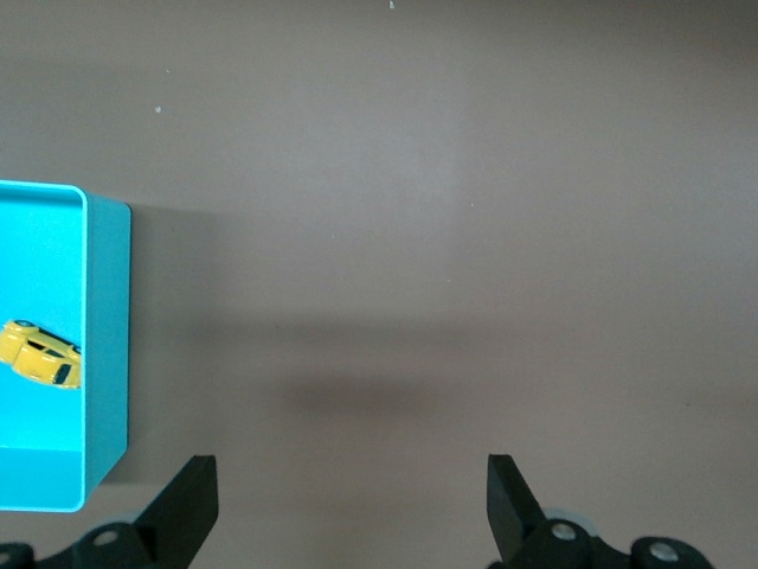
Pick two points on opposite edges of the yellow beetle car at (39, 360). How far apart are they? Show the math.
Physical size ≈ 5.1 cm
Endpoints: (30, 378), (52, 335)
Size in pixels = √((52 − 30)² + (378 − 335)²) = 48 px
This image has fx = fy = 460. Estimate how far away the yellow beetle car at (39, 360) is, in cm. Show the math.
Distance from the camera = focal length × physical size / size in pixels = 460 × 5.1 / 48 = 48.9 cm
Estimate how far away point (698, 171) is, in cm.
54.4
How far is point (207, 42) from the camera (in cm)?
50.1
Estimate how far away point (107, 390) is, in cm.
49.3
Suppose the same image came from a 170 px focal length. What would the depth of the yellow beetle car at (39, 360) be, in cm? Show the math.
Distance from the camera = focal length × physical size / size in pixels = 170 × 5.1 / 48 = 18.1 cm
